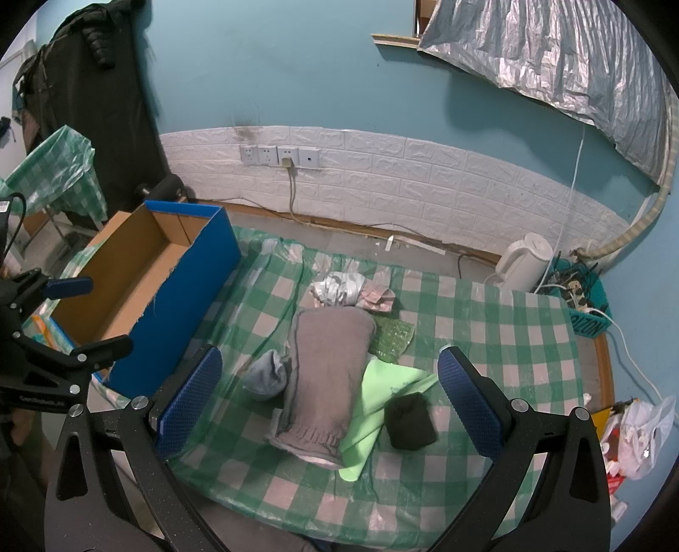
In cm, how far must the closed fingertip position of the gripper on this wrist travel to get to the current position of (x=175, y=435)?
8.5

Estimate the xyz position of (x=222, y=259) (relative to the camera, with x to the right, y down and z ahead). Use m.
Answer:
(-0.170, -0.025, 0.396)

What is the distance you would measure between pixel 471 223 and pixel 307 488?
0.923m

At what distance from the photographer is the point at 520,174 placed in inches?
24.51

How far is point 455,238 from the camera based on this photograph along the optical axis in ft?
2.971

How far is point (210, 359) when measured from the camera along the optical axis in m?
0.094

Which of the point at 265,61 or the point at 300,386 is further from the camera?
the point at 265,61

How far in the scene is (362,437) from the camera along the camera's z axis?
26.0 centimetres

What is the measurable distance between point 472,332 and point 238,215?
3.515ft

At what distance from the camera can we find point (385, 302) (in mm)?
351

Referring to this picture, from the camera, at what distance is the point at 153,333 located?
0.266 m

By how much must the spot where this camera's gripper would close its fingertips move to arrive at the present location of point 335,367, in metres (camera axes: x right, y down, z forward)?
(0.007, 0.065, 0.146)

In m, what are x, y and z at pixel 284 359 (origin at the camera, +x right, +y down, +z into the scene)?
(-0.057, 0.112, 0.334)

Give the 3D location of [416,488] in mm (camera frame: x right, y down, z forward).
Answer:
(102, 247, 215)

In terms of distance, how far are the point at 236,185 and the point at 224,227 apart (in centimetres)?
78.4

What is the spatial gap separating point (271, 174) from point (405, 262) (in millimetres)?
615

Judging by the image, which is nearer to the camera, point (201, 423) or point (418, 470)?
point (418, 470)

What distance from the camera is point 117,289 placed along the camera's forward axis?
38.9cm

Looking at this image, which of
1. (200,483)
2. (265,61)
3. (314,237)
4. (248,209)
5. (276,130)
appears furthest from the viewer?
(248,209)

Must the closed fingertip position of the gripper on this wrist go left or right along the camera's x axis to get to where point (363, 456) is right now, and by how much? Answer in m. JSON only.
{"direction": "right", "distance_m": 0.040}

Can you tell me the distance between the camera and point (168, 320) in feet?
0.960

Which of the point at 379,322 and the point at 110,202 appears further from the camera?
the point at 110,202

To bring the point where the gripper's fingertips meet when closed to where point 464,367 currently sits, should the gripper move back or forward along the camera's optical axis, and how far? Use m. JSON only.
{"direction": "back", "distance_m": 0.045}

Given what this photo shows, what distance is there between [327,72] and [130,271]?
0.737m

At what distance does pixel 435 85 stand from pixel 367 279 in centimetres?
60.8

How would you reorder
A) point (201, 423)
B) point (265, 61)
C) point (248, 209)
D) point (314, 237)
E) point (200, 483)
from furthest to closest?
point (248, 209), point (314, 237), point (265, 61), point (201, 423), point (200, 483)

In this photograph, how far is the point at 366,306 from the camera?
1.152 feet
